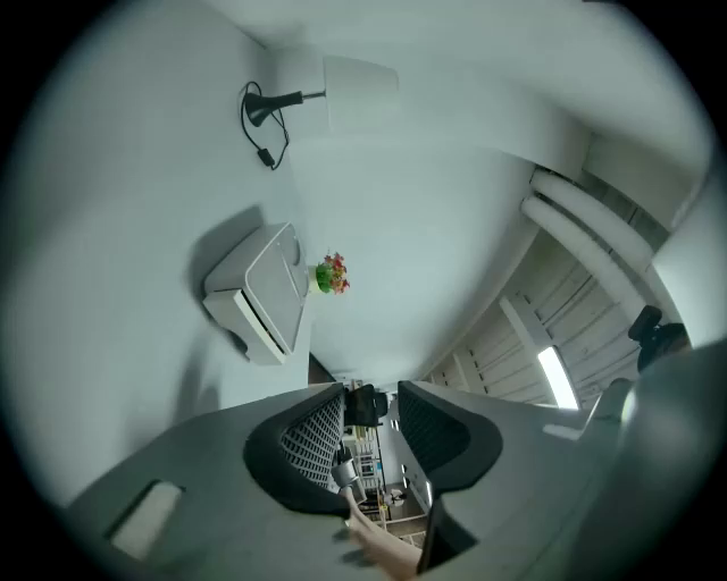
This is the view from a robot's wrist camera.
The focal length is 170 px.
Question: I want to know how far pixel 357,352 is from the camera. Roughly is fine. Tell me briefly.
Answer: 8 ft or so.

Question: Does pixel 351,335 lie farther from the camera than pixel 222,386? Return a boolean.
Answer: True

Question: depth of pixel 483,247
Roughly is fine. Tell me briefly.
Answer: Roughly 4 ft.

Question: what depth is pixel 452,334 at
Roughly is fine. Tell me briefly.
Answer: 8 ft.

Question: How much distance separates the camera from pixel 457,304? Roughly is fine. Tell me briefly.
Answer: Somewhere near 6 ft.

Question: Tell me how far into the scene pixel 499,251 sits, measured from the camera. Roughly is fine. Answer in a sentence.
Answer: Pixel 499,251 sits about 4 ft away.

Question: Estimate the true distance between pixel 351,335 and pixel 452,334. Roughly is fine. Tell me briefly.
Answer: Straight line: 5 ft.

